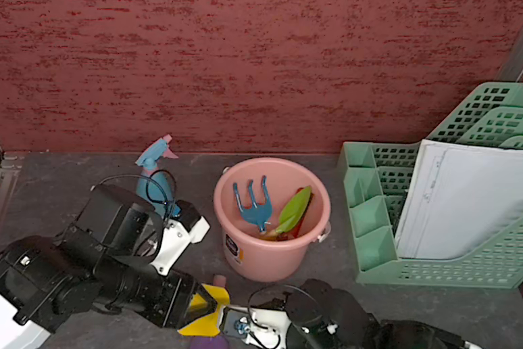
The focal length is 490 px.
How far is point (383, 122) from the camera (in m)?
1.191
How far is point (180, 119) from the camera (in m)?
1.181
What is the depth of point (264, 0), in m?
0.943
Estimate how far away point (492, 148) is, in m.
0.848
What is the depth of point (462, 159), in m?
0.853
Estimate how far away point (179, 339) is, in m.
0.927
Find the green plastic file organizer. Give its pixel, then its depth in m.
(378, 176), 1.086 m
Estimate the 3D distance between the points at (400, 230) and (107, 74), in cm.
70.0
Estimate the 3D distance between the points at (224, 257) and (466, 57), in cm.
67.3
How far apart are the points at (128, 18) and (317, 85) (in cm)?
43.9
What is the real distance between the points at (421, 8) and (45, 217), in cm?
90.7
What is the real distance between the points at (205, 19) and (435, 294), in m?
0.723
